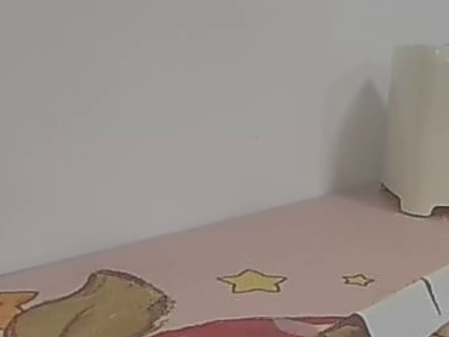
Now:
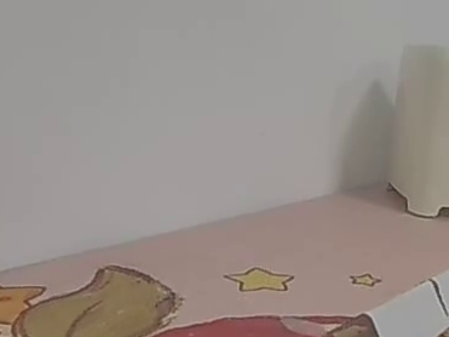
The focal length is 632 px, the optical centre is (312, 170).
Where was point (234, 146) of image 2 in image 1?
out of view
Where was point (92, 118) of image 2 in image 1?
out of view
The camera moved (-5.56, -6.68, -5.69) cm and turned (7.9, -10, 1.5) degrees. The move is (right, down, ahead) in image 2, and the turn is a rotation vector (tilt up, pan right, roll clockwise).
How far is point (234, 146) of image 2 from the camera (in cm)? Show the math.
Match in image 1: out of view, so can't triangulate
Estimated depth ~ 44.5 cm
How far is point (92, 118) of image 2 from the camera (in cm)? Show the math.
Match in image 1: out of view, so can't triangulate
Estimated depth ~ 36.9 cm
